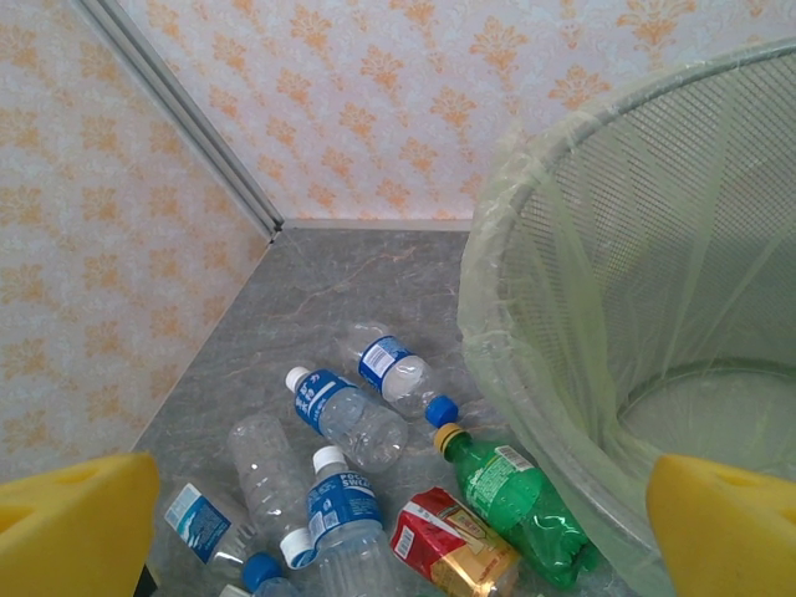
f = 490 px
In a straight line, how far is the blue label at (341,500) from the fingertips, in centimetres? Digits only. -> 36.2
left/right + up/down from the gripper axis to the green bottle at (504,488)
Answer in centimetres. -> 7.8 right / 22.8 down
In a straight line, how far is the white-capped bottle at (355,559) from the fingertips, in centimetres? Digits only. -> 35.5
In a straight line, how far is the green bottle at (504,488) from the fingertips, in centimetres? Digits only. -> 31.7
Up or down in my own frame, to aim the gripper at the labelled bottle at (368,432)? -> down
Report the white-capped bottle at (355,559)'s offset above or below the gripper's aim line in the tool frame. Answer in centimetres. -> 29.5 down
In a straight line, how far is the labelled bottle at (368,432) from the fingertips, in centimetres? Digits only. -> 37.7
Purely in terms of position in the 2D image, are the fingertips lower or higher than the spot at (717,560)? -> higher
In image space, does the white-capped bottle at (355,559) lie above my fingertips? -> no
